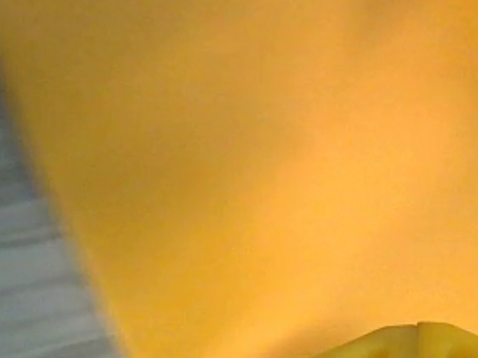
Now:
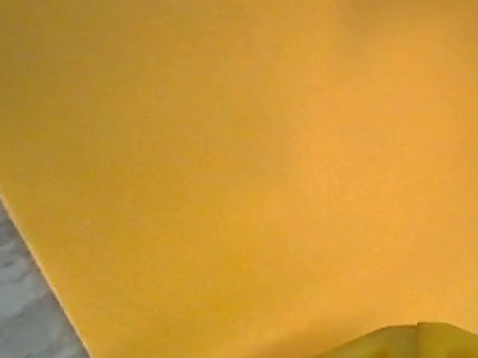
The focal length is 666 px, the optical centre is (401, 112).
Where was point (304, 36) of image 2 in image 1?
[363, 151]
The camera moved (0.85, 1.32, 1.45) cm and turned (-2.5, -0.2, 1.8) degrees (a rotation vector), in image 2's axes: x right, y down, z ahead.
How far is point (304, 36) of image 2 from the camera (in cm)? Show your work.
Match in image 1: (363, 151)
Lens distortion: small
With the camera's turn undone = (363, 151) rotated by (2.5, 0.2, -1.8) degrees = (366, 123)
Disparity in y = 123 − 36 = 87 px
Pixels from centre = 123 − 112 = 11 px
Depth = (focal length × move down − pixels from centre × move ahead) / disparity = (666 × 1.32 − 11 × 1.45) / 87 = (879.12 − 15.95) / 87 = 863.17 / 87 = 9.9 cm
